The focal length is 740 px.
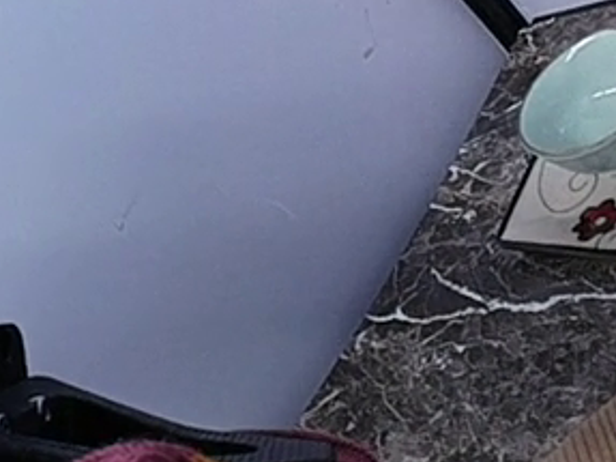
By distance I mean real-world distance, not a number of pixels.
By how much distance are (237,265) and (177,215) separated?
0.070m

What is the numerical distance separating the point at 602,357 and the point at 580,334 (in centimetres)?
2.8

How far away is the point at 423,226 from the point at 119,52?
30.6cm

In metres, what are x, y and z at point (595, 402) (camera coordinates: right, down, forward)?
(0.174, 0.103, 0.414)

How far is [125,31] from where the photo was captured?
0.576m

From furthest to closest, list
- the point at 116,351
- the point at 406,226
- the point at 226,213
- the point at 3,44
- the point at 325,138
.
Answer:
the point at 406,226 > the point at 325,138 > the point at 226,213 > the point at 116,351 > the point at 3,44

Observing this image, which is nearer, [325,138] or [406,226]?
[325,138]

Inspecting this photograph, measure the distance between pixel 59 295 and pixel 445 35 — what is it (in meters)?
0.468

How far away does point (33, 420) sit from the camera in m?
0.127

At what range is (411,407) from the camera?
52.8 centimetres

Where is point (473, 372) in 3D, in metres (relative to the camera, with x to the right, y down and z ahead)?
(0.118, 0.099, 0.507)

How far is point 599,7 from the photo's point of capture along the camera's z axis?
0.663 metres

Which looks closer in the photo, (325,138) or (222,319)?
(222,319)

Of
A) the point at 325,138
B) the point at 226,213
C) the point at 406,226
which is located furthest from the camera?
the point at 406,226

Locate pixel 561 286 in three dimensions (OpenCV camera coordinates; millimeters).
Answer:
(177, 40, 495)

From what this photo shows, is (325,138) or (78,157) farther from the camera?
(325,138)

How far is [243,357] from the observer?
2.093ft

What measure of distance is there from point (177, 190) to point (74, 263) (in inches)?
4.14

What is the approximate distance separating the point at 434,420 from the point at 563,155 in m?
0.198

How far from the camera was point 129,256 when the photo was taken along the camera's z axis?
22.95 inches

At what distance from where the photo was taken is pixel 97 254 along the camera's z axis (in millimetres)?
570

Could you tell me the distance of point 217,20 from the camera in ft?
2.028

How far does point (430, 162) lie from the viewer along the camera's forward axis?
2.412ft
